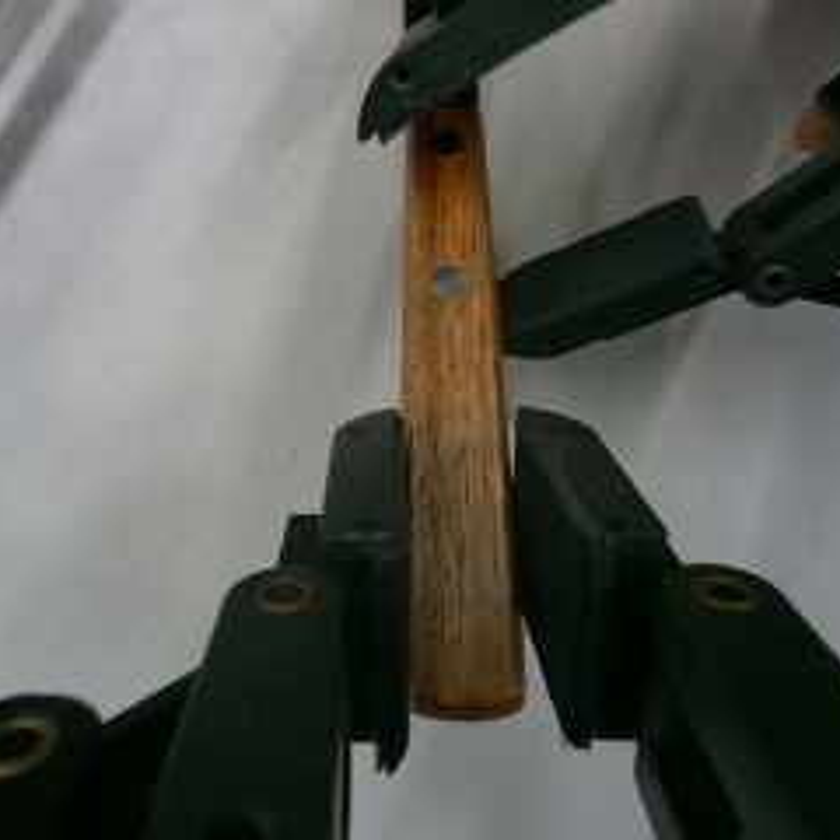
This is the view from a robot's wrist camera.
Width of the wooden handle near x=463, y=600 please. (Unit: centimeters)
1.2 cm
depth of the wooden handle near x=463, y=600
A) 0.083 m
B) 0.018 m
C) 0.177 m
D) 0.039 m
A)
